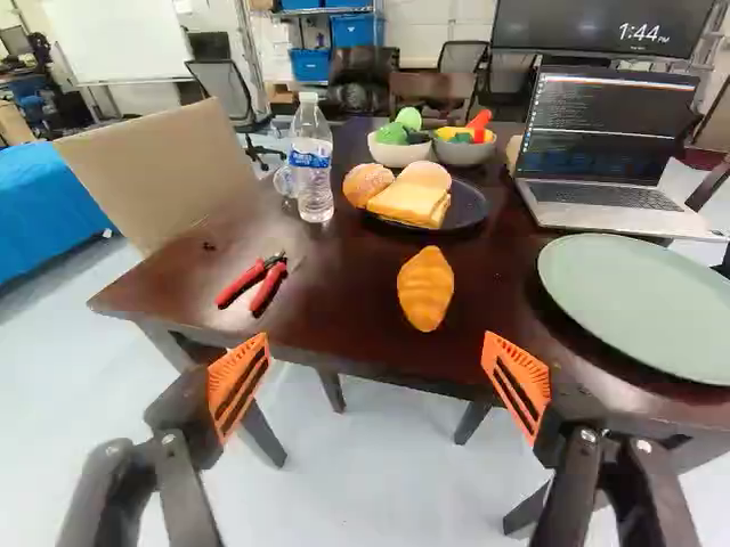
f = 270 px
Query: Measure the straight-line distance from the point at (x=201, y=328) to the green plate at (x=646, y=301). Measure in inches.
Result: About 20.5 in, straight-line.
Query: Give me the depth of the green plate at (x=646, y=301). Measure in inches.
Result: The green plate at (x=646, y=301) sits about 12.5 in away.
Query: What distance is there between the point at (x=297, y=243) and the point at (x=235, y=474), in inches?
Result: Around 29.5 in, point to point.
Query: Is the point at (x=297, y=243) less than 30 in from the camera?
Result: yep
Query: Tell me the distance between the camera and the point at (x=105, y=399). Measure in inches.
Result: 36.9 in from the camera.
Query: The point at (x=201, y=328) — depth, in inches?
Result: Somewhere near 11.9 in.
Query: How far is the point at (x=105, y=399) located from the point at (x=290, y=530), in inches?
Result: They're about 32.3 in apart.
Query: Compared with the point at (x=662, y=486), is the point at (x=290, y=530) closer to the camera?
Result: nope
